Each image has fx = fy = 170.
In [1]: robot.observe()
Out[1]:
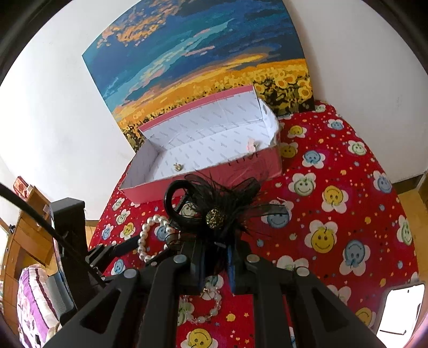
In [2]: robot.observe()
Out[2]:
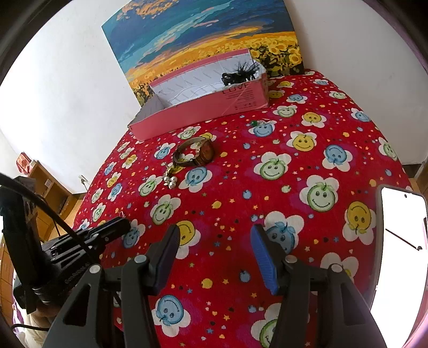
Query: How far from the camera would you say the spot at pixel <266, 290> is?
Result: 3.7 inches
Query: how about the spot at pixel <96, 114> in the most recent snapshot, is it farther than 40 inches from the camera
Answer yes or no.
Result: No
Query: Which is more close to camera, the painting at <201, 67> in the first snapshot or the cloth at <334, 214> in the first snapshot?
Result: The cloth
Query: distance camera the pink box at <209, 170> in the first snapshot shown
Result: 8.1 inches
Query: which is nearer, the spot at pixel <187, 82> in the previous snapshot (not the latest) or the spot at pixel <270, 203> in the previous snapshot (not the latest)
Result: The spot at pixel <270, 203> in the previous snapshot (not the latest)
